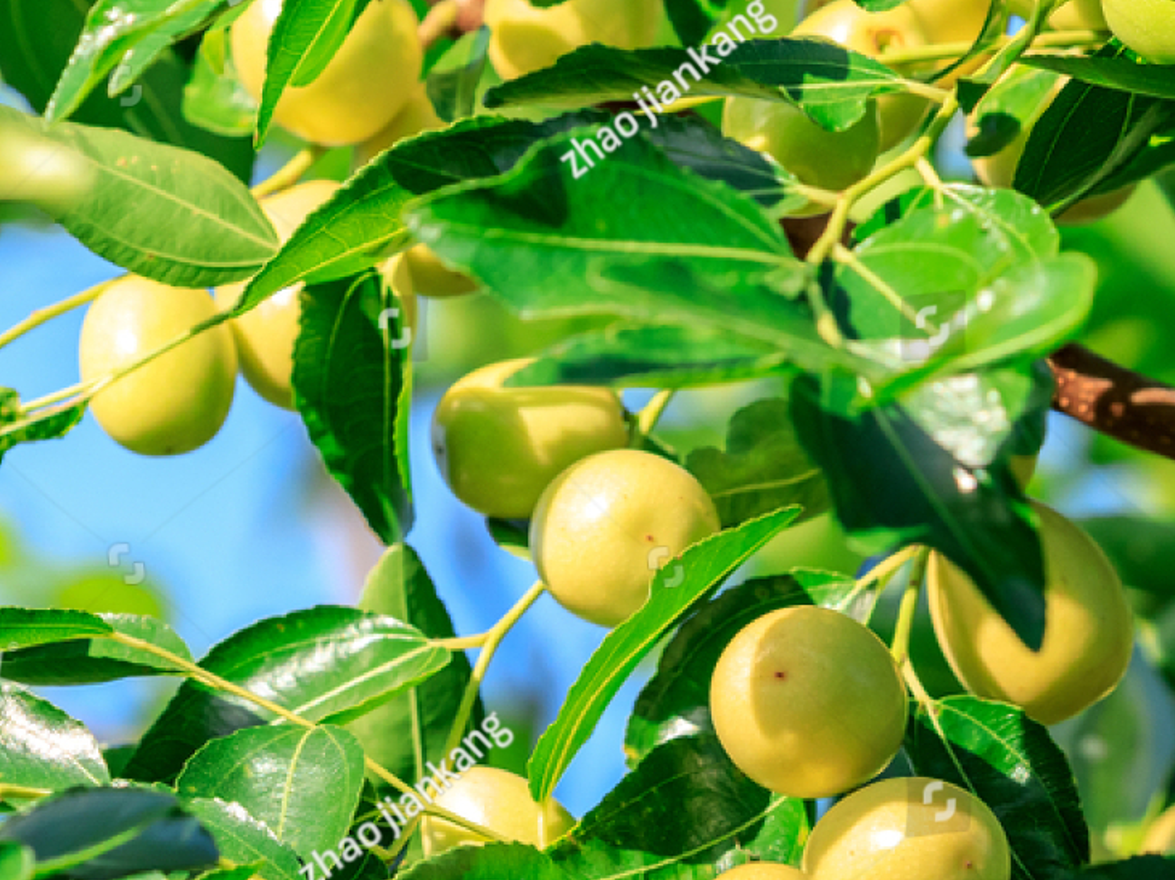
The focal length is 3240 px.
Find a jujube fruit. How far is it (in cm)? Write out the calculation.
Location: (1064, 639)
Edges: (937, 637), (1132, 620)
Size in the image = √((1132 − 937)² + (637 − 620)²) = 196 px
Physical size ≈ 2.6 cm
Distance from the camera = focal length × physical size ÷ size in the image = 3240 × 2.6 ÷ 196 = 43.0 cm
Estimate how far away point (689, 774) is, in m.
0.426
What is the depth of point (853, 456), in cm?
34.5
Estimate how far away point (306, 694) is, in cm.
44.0
